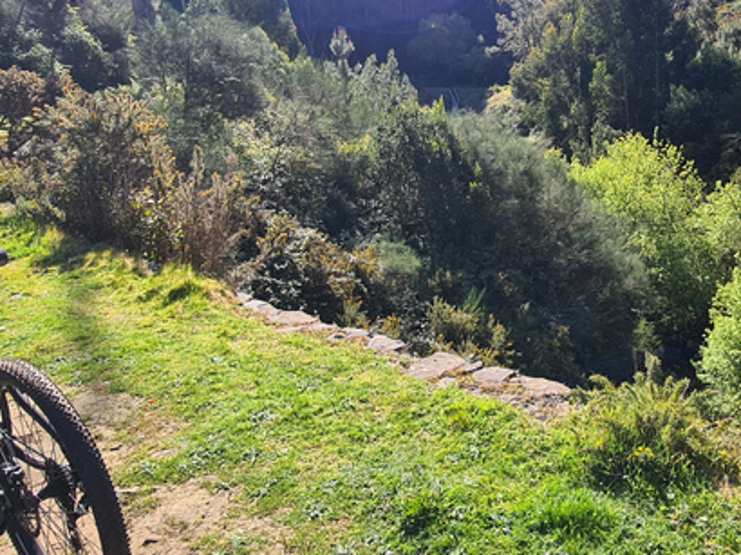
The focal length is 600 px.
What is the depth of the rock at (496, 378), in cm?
480.1
